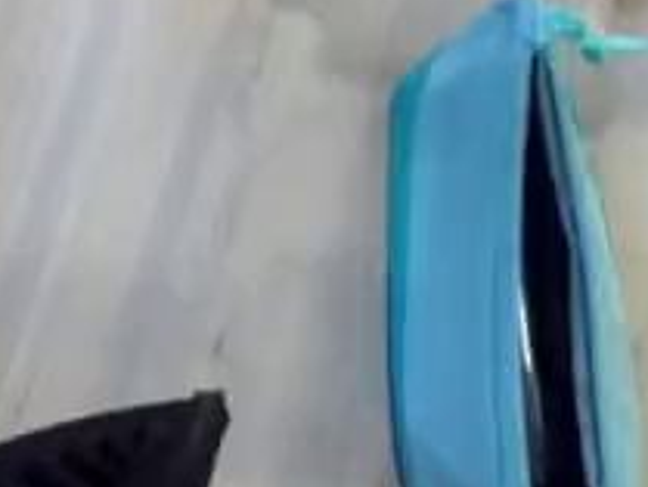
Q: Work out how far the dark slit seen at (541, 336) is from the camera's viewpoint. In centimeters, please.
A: Estimated at 37.8 cm.
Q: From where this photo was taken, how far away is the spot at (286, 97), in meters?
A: The camera is 0.478 m from the spot at (286, 97).
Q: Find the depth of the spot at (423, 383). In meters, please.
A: The depth is 0.404 m.
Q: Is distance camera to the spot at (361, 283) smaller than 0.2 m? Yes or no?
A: No
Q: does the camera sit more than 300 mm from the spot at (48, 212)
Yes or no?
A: Yes
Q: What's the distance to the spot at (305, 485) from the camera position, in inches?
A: It's roughly 17.1 in from the lens.
